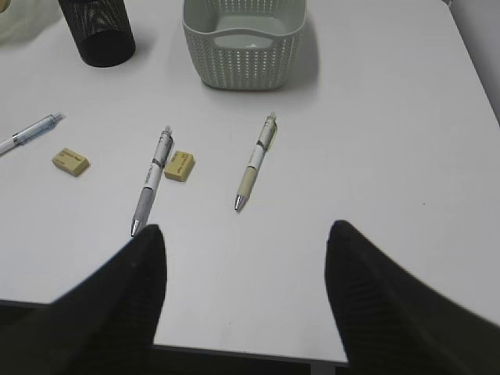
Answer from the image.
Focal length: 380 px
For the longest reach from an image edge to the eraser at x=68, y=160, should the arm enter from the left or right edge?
Right.
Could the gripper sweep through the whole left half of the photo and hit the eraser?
Yes.
